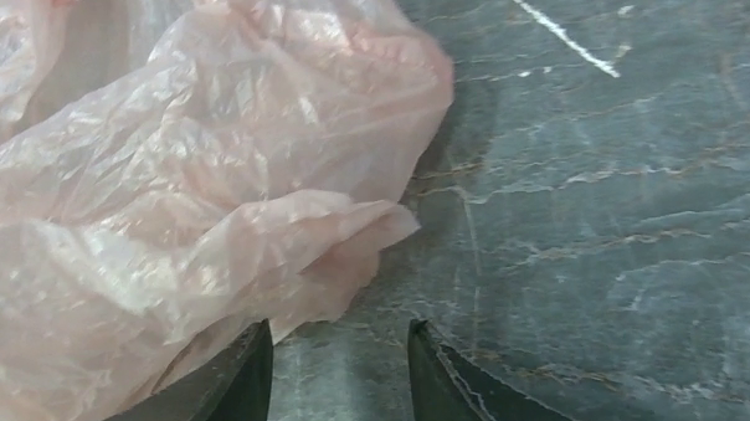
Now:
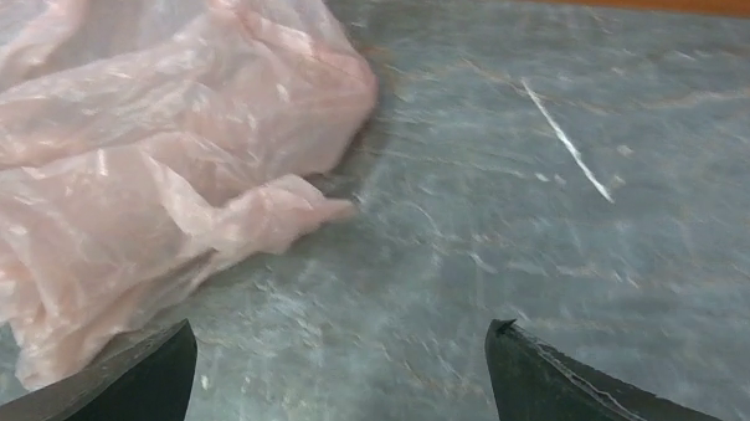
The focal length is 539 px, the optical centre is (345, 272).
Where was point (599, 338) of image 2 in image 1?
[639, 254]
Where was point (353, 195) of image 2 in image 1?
hidden
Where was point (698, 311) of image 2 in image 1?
out of view
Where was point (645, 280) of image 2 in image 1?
[688, 164]
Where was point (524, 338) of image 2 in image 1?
on the gripper
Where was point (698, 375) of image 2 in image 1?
out of view
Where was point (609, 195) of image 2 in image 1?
[613, 70]
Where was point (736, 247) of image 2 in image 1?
out of view
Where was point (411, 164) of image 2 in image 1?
hidden
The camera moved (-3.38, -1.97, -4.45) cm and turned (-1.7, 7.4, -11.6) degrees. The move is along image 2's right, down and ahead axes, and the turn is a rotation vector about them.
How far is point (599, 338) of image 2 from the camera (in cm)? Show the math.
In image 1: (639, 254)
Lens distortion: small
Corrected for the turn = (639, 254) rotated by (1.7, -7.4, 11.6) degrees = (554, 289)
Parallax in y = 289 - 338 = -49 px
Pixels from centre = 289 - 272 = 17 px
Depth = (focal length * move down - pixels from centre * move ahead) / parallax = (539 * (-1.97) - 17 * (-4.45)) / (-49) = (-1061.83 - (-75.65)) / (-49) = -986.18 / (-49) = 20.1 cm
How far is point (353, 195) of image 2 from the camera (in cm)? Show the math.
In image 1: hidden, so can't triangulate
Estimated depth ~ 24.6 cm
